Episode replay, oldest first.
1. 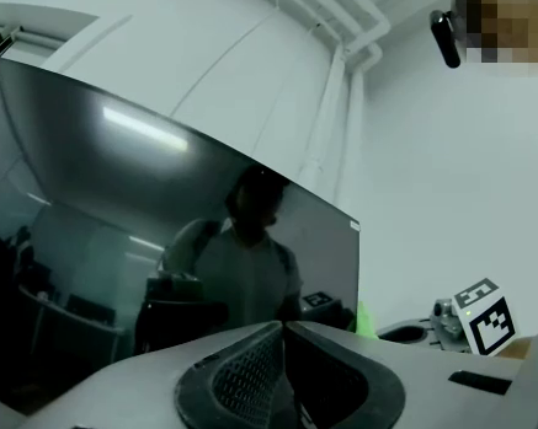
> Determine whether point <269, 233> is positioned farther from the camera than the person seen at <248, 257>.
Yes
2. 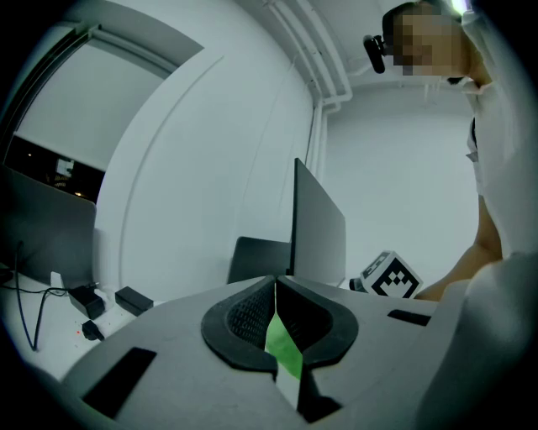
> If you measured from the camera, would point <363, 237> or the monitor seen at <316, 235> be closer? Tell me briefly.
Looks like the monitor seen at <316, 235>.
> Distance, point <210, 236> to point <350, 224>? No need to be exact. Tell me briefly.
Estimated: 122 cm.
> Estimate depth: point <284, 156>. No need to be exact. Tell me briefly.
Somewhere near 86 cm.
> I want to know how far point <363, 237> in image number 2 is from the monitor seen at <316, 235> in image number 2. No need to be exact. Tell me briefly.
About 107 cm, straight-line.
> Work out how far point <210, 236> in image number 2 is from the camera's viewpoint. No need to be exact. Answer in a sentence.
I'd estimate 50 cm.
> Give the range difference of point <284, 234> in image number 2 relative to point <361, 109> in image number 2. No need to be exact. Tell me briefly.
Close to -39 cm.
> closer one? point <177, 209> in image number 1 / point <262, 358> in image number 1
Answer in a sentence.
Point <262, 358> in image number 1 is closest.
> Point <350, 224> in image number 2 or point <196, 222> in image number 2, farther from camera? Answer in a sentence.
Point <350, 224> in image number 2 is the farther one.
